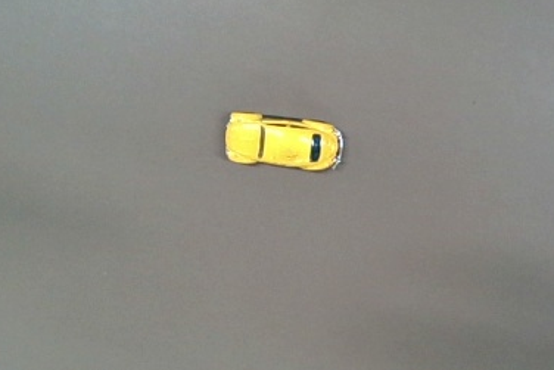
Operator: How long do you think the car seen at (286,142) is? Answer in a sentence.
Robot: It's about 111 mm long.
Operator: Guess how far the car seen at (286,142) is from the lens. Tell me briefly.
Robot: Roughly 517 mm.
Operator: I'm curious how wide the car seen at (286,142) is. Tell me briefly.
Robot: Maybe 43 mm.
